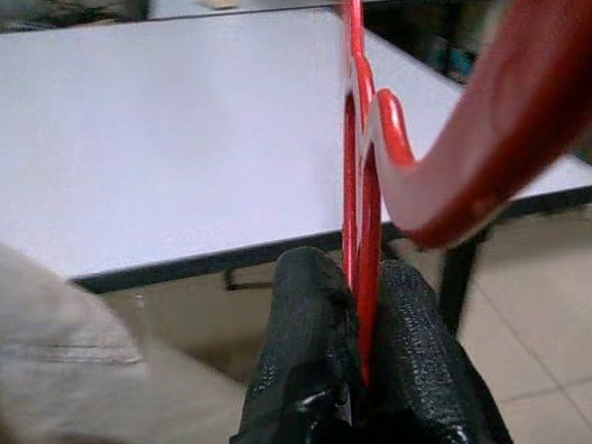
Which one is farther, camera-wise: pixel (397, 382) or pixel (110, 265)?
Pixel (110, 265).
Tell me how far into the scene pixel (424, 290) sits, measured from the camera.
7.5 cm.
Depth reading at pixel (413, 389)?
5.8 cm.
